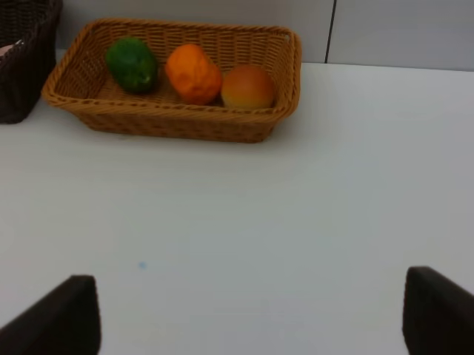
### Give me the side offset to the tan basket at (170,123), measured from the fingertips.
left: 0.073 m

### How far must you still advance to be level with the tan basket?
~0.371 m

